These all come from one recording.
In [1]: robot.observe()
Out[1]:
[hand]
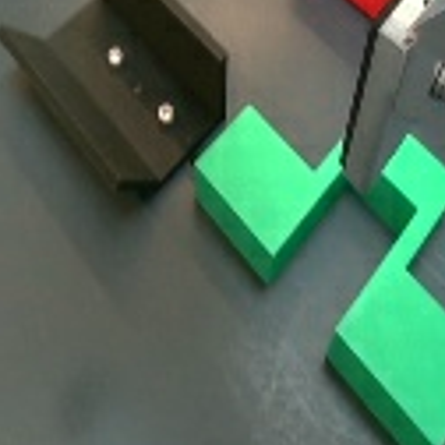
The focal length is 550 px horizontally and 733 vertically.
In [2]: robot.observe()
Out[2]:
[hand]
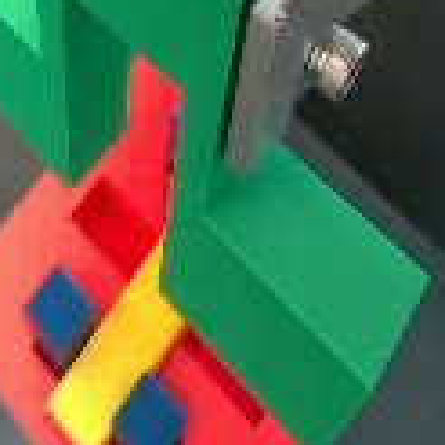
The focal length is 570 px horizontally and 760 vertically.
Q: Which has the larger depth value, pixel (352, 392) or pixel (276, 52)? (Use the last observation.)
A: Pixel (352, 392)
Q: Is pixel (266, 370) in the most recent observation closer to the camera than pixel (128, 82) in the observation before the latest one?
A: Yep
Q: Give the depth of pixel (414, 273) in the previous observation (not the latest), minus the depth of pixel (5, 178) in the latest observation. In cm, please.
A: -13.1 cm
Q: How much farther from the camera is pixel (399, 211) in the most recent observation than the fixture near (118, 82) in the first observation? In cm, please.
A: 13.1 cm
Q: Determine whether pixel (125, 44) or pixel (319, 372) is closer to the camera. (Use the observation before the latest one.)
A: Pixel (319, 372)
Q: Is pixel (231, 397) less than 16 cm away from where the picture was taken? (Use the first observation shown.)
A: Nope
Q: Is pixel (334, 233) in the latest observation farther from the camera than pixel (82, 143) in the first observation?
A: Nope
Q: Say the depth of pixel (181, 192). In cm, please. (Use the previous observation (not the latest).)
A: 33.7 cm
